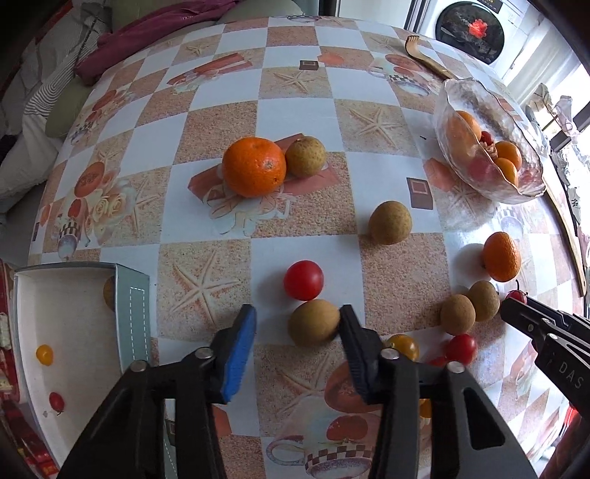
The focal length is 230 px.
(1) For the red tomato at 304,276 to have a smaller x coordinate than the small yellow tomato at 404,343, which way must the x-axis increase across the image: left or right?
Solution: right
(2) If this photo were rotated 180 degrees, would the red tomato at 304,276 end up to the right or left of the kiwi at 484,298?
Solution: right
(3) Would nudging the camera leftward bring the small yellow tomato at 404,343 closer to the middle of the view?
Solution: no
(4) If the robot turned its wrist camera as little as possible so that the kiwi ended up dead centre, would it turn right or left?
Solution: right
